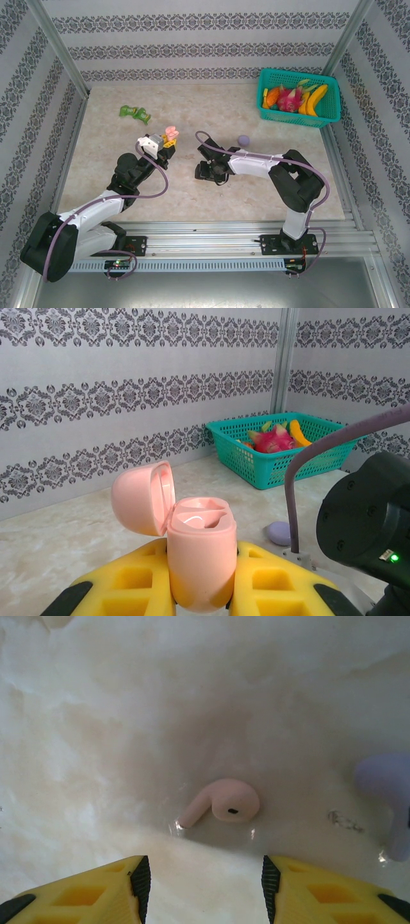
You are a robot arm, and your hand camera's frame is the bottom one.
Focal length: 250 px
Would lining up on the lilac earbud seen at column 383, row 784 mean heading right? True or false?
true
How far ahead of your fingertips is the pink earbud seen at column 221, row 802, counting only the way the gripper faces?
~0.6 cm
